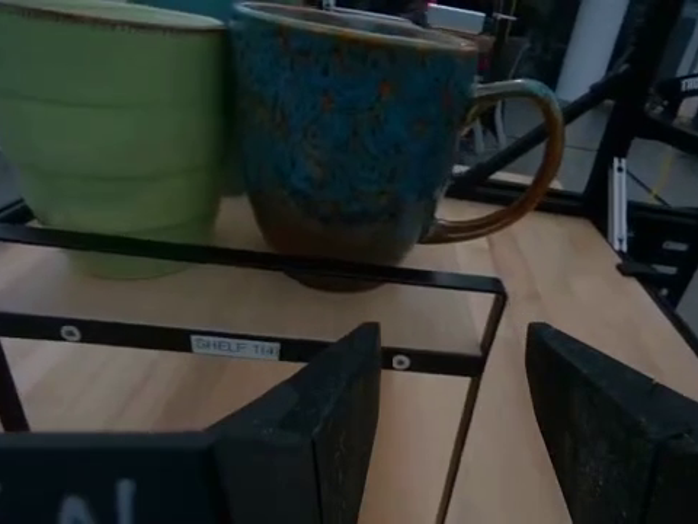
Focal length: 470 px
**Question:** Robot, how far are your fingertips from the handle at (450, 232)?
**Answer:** 5 inches

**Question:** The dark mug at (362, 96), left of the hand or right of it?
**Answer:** Left

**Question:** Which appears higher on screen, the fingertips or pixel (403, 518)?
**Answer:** The fingertips

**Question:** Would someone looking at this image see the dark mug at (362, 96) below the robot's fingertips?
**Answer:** No

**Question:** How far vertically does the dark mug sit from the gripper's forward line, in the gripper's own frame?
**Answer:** Up 2 inches

